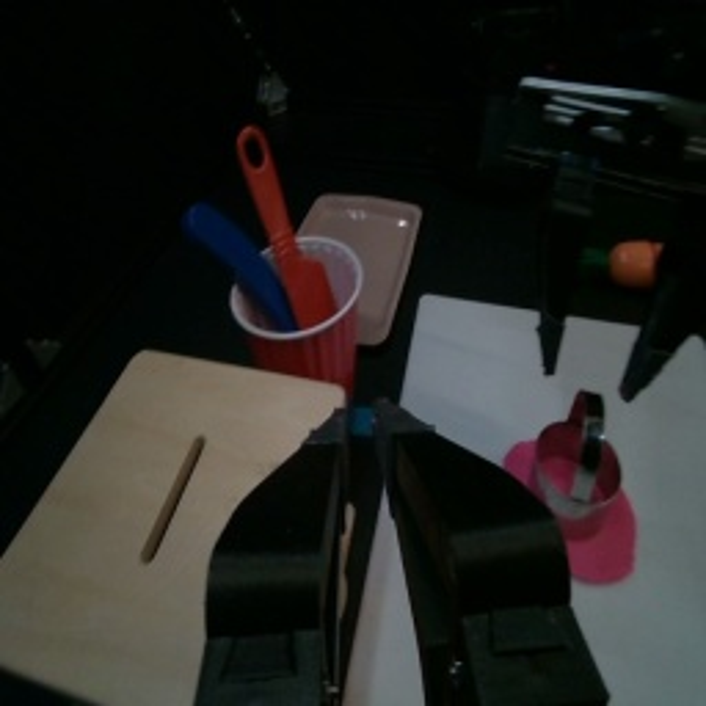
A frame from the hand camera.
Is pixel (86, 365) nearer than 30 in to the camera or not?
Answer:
yes
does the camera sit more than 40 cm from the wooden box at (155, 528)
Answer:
no
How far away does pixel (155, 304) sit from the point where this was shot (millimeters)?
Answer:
496
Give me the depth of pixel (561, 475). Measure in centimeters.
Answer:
30.4
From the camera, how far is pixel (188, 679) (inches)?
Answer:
6.7
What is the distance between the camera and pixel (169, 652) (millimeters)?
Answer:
178
